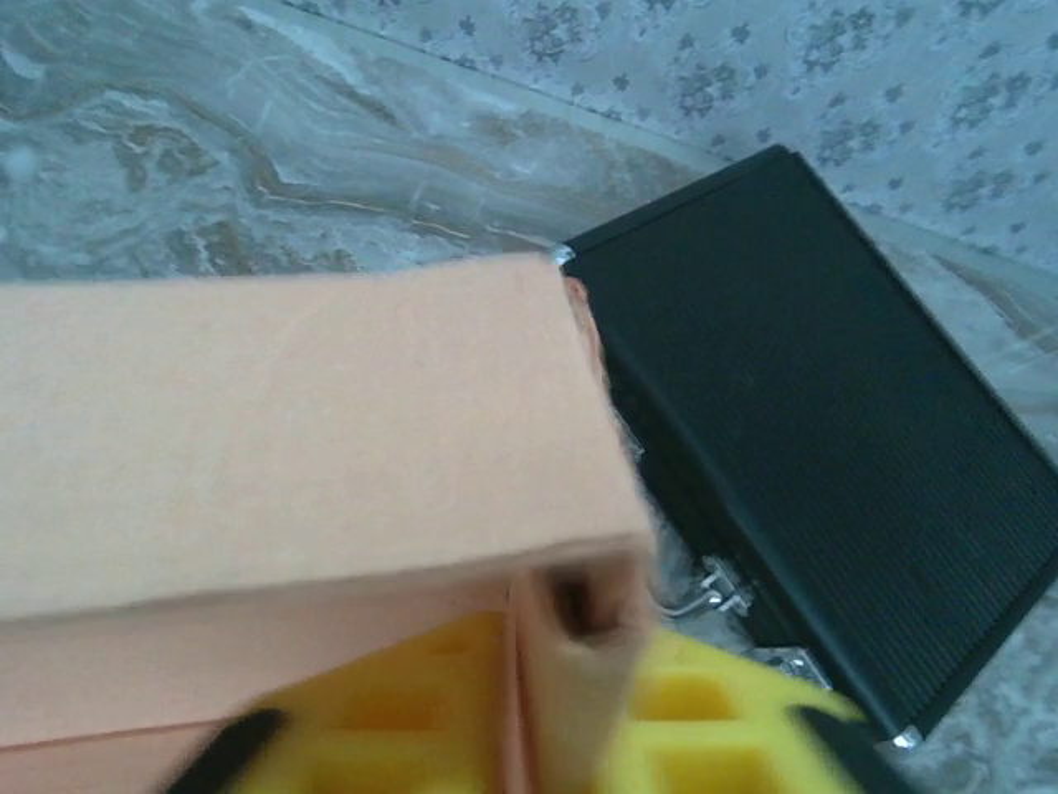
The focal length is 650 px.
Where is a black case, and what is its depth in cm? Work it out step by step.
Position in the image: (827, 447)
Edges: (628, 213), (991, 655)
Size in the image = √((991 − 628)² + (655 − 213)²) = 572 px
Physical size ≈ 29.1 cm
Distance = focal length × physical size / size in the image = 650 × 29.1 / 572 = 33.1 cm
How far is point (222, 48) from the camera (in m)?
0.409
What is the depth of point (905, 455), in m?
0.346
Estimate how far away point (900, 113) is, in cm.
44.8
